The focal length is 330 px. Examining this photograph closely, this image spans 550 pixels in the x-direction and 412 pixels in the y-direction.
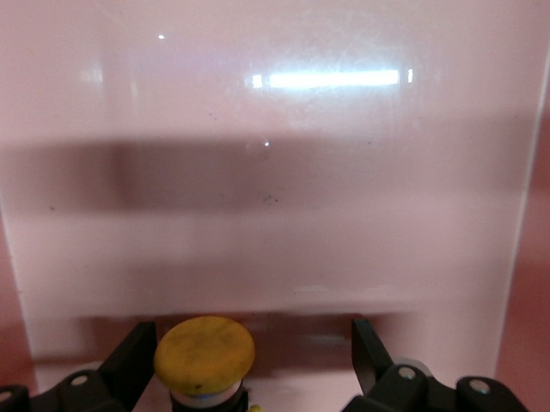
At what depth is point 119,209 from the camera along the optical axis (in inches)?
5.36

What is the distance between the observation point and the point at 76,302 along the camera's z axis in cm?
14.7

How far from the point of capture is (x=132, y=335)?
13.6 cm

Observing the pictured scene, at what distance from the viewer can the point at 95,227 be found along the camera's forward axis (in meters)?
0.138

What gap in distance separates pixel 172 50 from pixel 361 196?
90 millimetres

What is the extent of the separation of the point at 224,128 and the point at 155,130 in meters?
0.027

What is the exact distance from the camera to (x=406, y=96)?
123 millimetres

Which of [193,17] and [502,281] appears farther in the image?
[502,281]

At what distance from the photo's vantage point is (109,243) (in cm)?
14.0

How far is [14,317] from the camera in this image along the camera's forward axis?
0.147 meters

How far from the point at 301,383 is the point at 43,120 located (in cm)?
15.7

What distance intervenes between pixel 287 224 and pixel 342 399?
91 mm

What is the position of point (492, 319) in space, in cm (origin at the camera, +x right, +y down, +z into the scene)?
(9.5, 4.9, 14.4)

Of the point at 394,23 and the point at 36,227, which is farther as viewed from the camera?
the point at 36,227

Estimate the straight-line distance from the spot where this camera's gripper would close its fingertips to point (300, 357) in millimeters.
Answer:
26

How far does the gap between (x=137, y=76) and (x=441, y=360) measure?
176 mm

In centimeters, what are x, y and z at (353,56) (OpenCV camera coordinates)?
(2.8, -5.5, 12.0)

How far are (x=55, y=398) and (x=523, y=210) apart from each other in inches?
6.96

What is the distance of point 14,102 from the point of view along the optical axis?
12.7 cm

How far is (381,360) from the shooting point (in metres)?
0.115

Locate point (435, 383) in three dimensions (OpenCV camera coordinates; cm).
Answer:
(5.0, 5.5, 10.3)

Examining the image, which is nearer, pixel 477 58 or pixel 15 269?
pixel 477 58

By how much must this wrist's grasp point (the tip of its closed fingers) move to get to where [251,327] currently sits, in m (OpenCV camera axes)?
(-0.001, -0.006, -0.015)

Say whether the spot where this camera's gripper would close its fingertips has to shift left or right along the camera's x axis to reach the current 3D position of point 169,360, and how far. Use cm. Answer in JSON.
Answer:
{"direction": "left", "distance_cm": 2.9}

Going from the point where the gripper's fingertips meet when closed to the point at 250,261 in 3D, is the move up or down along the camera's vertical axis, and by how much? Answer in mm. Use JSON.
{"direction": "up", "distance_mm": 37}
